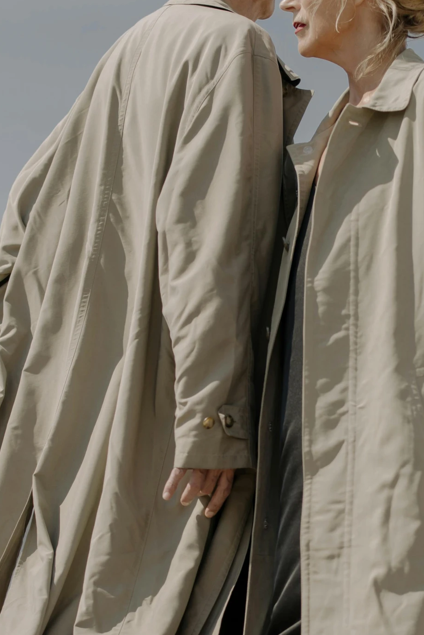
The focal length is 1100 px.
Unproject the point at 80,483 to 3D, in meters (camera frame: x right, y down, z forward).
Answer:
(-0.31, 0.39, 2.61)

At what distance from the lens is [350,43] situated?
8.97 ft

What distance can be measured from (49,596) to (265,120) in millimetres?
1229

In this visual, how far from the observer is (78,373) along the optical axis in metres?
2.67

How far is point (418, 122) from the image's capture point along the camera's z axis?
2417 millimetres

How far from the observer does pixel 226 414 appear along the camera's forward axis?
2413mm

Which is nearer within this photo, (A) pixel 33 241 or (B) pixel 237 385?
(B) pixel 237 385

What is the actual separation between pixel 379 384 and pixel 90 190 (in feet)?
3.29

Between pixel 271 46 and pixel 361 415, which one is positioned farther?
pixel 271 46

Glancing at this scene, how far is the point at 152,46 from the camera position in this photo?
2.89 m

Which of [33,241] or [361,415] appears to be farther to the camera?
[33,241]

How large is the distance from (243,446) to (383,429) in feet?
1.13

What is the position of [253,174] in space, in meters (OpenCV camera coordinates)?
(0.10, -0.34, 2.60)

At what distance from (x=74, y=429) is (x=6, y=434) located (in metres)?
0.17

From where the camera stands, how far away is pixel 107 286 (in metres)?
2.74

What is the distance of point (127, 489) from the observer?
2531 mm

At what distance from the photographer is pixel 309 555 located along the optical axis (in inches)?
90.0

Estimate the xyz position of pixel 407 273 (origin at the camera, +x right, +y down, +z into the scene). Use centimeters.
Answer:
(41, -9, 233)

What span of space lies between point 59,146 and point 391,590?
4.87 ft

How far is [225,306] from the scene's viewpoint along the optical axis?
8.01 feet

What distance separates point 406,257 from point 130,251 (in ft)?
2.43
